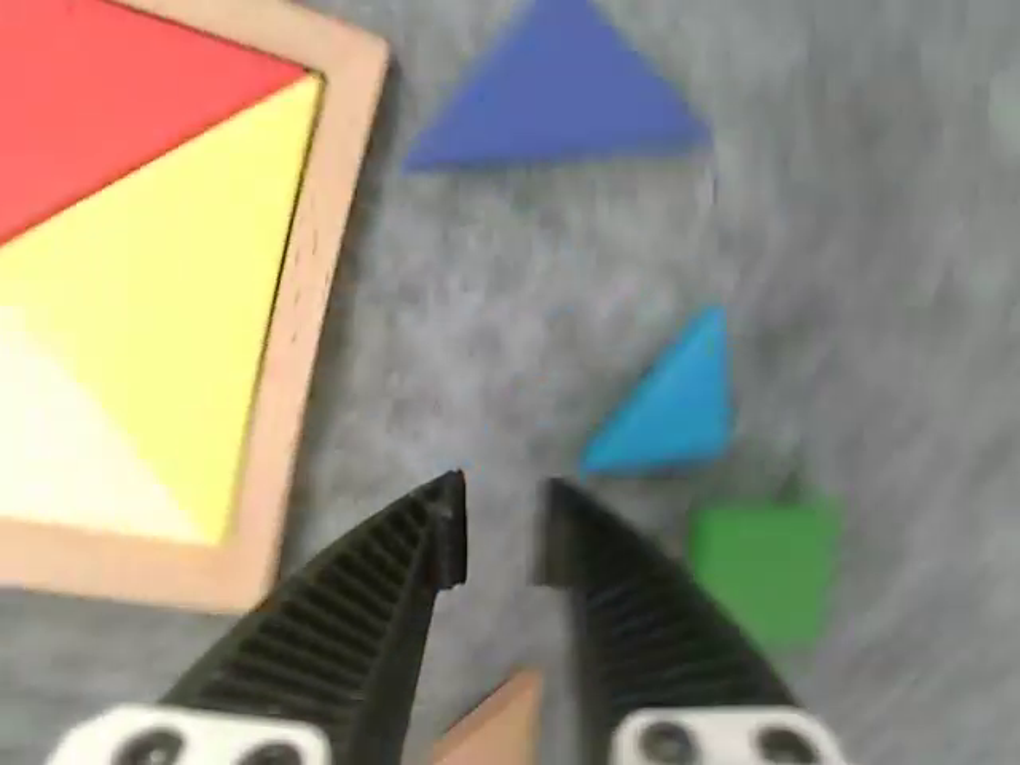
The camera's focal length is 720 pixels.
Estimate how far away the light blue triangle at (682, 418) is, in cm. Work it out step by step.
Real span ~ 2.5 cm
Opposite edges: (639, 381), (721, 451)
Span in the image = sqrt((721 - 639)**2 + (451 - 381)**2) = 108 px
Depth = focal length * real span / span in the image = 720 * 2.5 / 108 = 16.7 cm
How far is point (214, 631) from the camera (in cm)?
15.8
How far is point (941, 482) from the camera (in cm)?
18.7
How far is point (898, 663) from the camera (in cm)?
19.6
